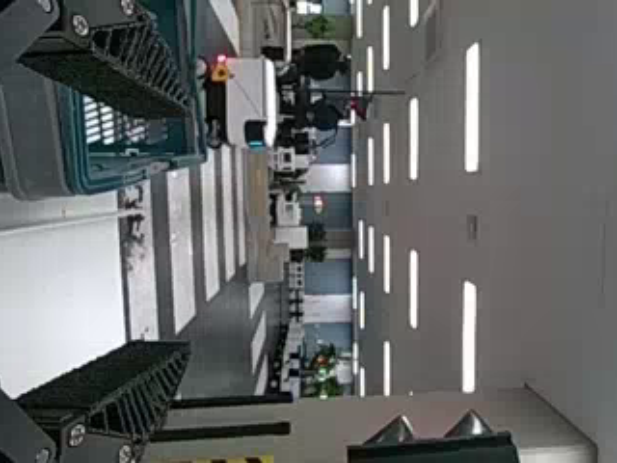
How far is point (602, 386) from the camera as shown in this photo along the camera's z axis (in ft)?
7.404

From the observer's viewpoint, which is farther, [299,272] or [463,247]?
[299,272]

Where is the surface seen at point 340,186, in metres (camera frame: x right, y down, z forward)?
(0.925, -1.288, 11.876)

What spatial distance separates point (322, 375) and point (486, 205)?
7.410 m

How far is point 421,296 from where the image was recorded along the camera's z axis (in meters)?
6.306

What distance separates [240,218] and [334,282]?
6.553 metres

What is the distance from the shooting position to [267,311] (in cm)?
930.1

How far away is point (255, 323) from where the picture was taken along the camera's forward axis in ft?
24.578

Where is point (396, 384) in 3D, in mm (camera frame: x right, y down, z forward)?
(1709, 2980, 7997)

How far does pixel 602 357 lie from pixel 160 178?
118.44 inches

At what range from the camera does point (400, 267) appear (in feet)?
24.972

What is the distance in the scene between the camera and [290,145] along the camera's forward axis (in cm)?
918.5

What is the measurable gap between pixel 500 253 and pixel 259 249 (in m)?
4.296

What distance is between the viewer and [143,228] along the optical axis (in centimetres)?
266.6

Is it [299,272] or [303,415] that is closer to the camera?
[303,415]

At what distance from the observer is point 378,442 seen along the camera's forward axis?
1747 mm

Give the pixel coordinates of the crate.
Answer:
(37, 145)

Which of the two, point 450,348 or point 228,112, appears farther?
point 450,348
